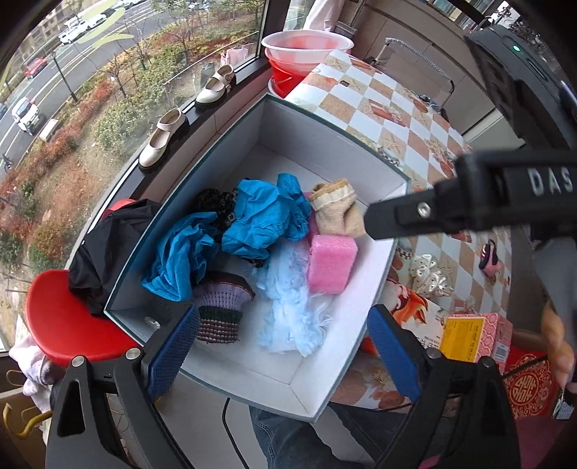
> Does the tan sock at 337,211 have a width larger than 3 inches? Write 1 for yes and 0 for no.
0
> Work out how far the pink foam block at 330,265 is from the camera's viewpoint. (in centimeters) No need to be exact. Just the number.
23
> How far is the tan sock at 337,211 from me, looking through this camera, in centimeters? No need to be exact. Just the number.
23
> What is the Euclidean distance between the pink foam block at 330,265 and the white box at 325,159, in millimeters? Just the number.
144
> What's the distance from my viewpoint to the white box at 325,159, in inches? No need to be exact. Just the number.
11
